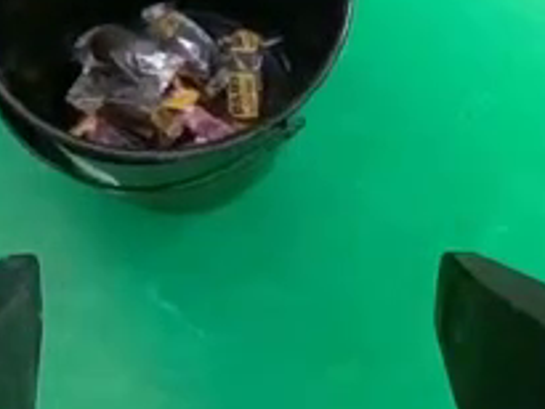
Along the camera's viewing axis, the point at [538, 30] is 44.5 cm out.
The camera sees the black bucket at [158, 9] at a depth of 41.5 cm.
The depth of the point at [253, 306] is 39.6 cm.
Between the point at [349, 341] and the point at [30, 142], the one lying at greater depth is the point at [349, 341].
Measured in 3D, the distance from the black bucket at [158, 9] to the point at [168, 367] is 17.0 cm.
